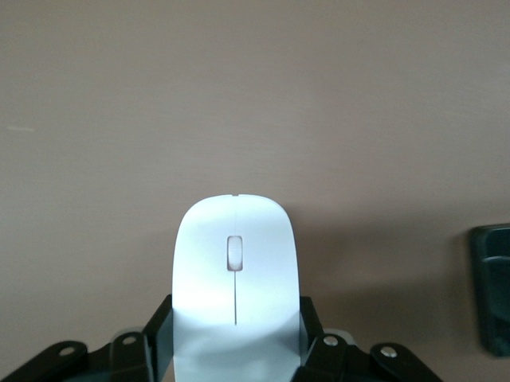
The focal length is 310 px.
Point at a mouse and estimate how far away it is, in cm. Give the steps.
Pixel: (236, 280)
Endpoints: (172, 289), (298, 287)
Size in the image = sqrt((298 - 172)^2 + (289 - 287)^2) = 126 px
Actual size ≈ 5.7 cm
Depth = focal length * actual size / size in the image = 310 * 5.7 / 126 = 14.0 cm
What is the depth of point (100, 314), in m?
0.232
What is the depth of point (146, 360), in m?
0.102
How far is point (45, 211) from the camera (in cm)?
23.4
